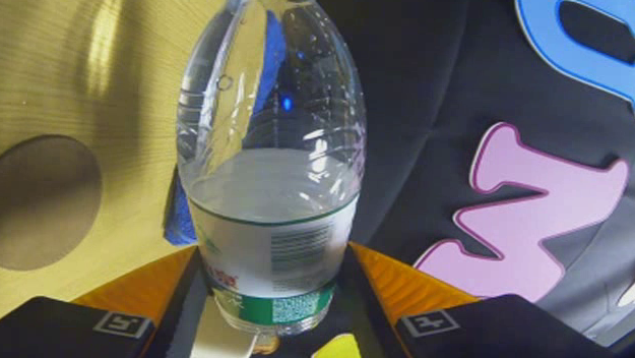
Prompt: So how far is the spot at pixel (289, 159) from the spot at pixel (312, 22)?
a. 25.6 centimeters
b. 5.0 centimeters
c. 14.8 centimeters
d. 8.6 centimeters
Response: b.

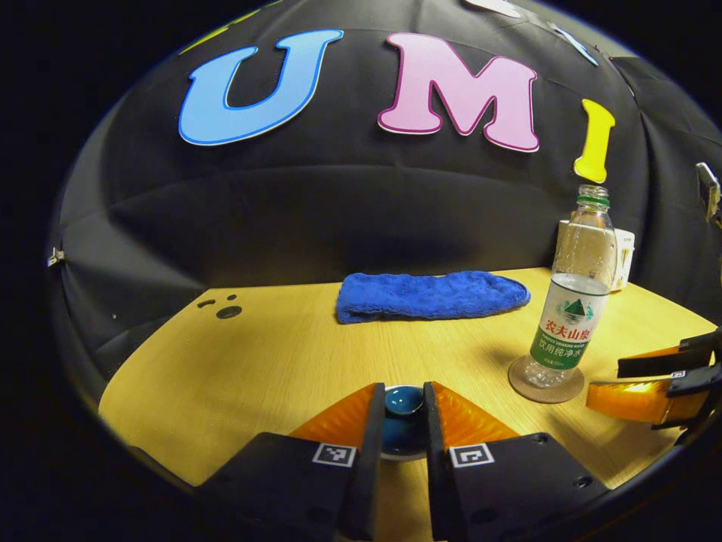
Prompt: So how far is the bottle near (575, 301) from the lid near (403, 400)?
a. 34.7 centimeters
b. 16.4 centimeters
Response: b.

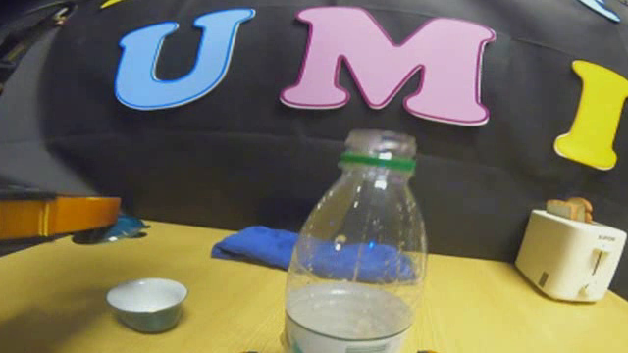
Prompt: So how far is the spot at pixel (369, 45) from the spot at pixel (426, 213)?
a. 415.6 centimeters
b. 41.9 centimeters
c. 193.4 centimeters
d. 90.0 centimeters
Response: b.

